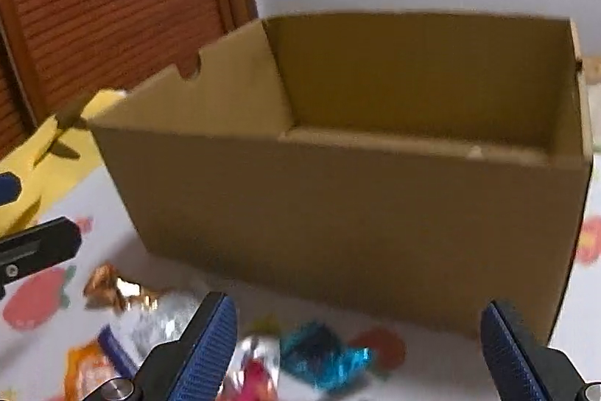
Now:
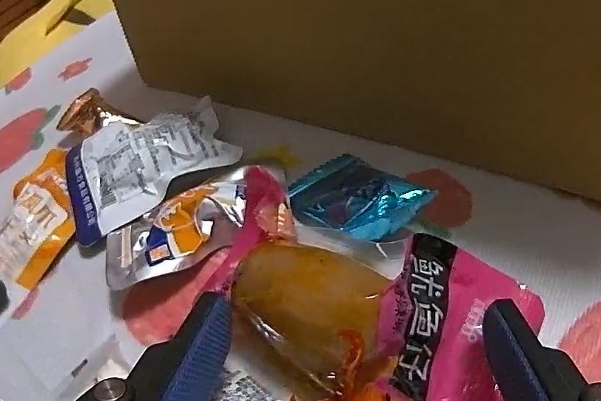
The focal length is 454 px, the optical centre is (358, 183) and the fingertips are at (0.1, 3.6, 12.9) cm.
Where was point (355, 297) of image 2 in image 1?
out of view
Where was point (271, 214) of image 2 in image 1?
[262, 387]
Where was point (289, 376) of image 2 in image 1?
out of view
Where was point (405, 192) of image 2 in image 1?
[356, 355]
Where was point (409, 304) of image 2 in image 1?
out of view
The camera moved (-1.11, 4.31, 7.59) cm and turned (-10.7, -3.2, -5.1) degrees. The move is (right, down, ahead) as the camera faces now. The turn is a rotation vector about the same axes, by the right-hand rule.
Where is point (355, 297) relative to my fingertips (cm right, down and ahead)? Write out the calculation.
In image 1: out of view, so can't triangulate
Depth ≈ 11.3 cm
Right of the camera = (x − centre x) × depth / focal length = (355 − 358) × 11.3 / 454 = -0.1 cm
Down from the camera = (y − centre y) × depth / focal length = (297 − 183) × 11.3 / 454 = 2.8 cm
Offset = (right, down, depth) − fingertips = (-0.1, 2.8, 11.3) − (0.1, 3.6, 12.9) = (-0.2, -0.8, -1.6) cm
If I closed now, would that point be between the fingertips? maybe
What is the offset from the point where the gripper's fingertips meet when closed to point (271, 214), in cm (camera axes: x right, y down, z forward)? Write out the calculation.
In image 1: (262, 387)
Lens distortion: too large to triangulate
Depth ≈ 14.9 cm
Right of the camera = (x − centre x) × depth / focal length = (271 − 358) × 14.9 / 454 = -2.9 cm
Down from the camera = (y − centre y) × depth / focal length = (214 − 183) × 14.9 / 454 = 1.0 cm
Offset = (right, down, depth) − fingertips = (-2.9, 1.0, 14.9) − (0.1, 3.6, 12.9) = (-3.0, -2.6, 2.0) cm
If I closed now, would that point be between the fingertips? no
